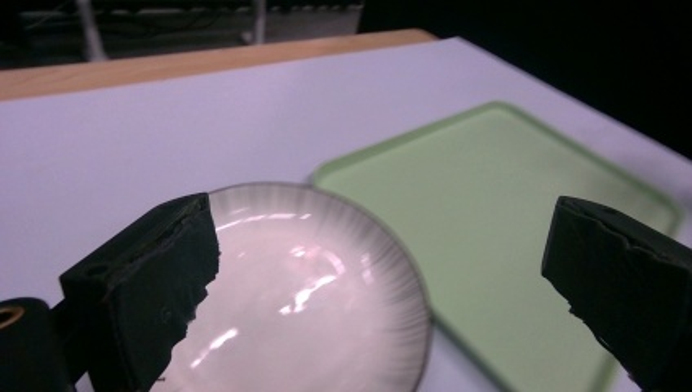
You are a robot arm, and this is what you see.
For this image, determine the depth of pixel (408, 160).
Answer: 382 millimetres
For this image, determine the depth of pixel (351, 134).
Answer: 399 millimetres
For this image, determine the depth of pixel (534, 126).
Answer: 508 millimetres
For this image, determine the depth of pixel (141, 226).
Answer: 72 millimetres
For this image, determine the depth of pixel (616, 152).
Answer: 516 millimetres
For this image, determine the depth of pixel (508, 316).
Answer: 266 millimetres
